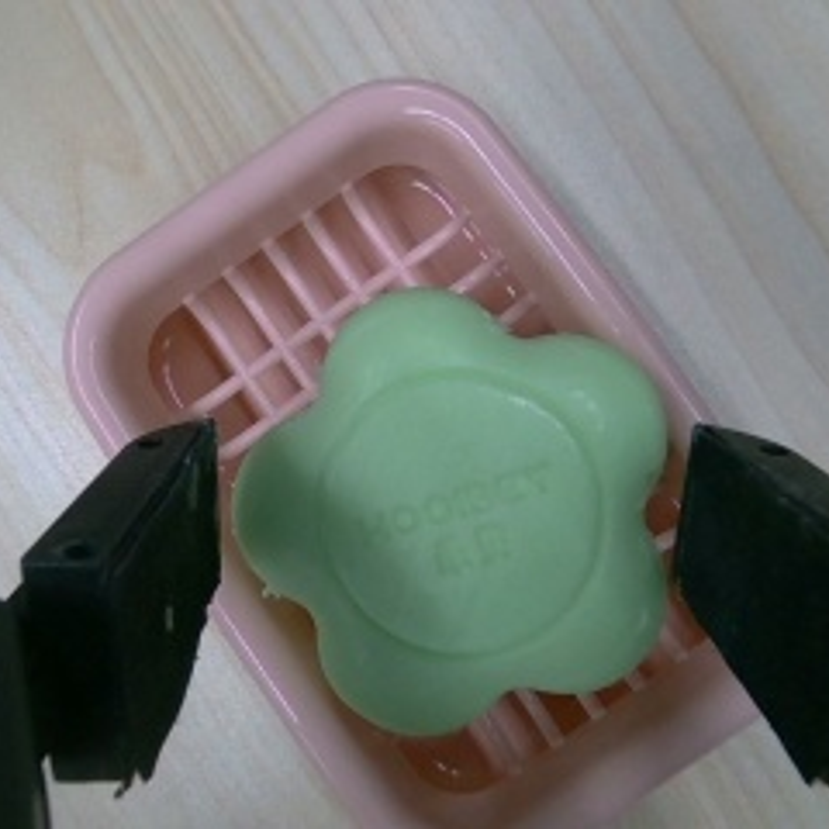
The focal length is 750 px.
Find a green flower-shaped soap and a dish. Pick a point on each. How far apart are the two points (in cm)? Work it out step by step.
Green flower-shaped soap: at (450, 506), depth ≈ 10.2 cm
Dish: at (164, 295), depth ≈ 12.9 cm
Offset across the image ≈ 5.7 cm
Depth offset = 12.9 - 10.2 = 2.7 cm
Straight-line distance = √(offset across the image² + depth offset²) = √(5.7² + 2.7²) = 6.3 cm
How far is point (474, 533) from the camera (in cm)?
10.1
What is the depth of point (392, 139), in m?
0.13
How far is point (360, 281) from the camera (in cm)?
13.9
